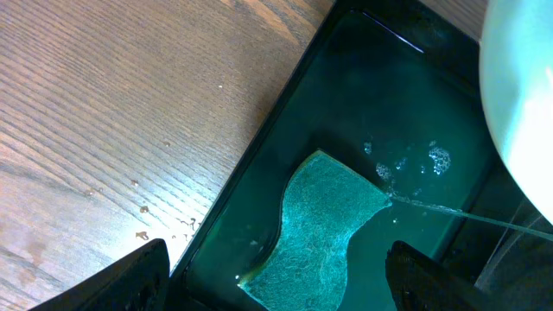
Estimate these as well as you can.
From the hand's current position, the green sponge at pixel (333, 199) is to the right.
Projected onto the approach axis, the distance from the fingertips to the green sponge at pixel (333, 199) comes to 9.4 cm.
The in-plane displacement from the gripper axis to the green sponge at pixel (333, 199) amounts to 3.9 cm right and 4.3 cm down.
